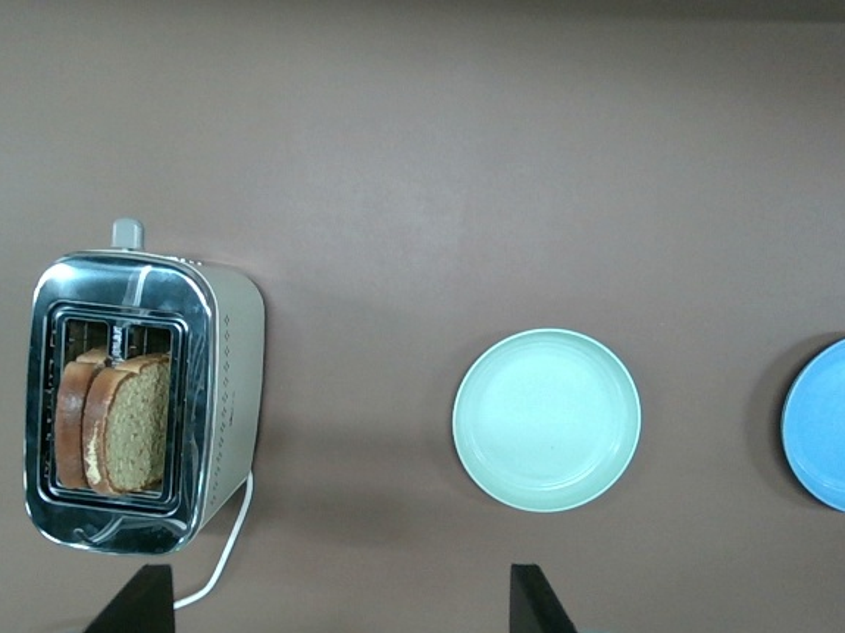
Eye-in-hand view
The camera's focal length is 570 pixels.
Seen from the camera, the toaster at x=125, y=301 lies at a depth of 447 mm.
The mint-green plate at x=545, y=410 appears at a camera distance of 620 mm.
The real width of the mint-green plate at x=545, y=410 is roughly 199 mm.
